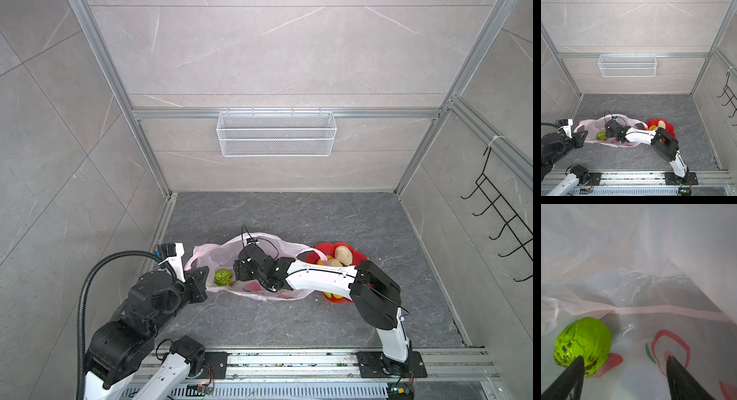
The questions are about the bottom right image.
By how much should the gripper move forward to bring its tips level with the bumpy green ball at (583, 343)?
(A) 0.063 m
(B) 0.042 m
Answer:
B
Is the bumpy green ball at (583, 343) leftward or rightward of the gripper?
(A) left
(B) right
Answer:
A
